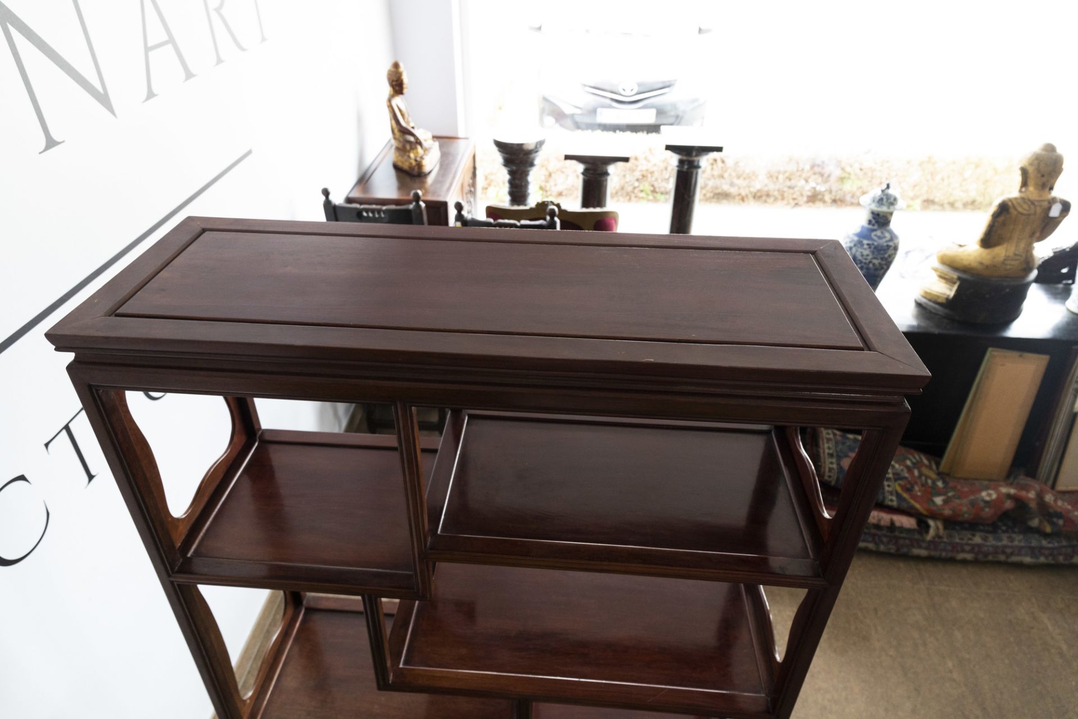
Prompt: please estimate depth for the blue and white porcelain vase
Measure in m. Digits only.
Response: 2.4

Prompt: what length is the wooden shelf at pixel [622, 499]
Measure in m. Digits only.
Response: 0.6

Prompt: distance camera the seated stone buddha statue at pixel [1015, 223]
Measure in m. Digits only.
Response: 2.2

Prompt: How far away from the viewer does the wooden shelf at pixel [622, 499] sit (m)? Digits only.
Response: 1.3

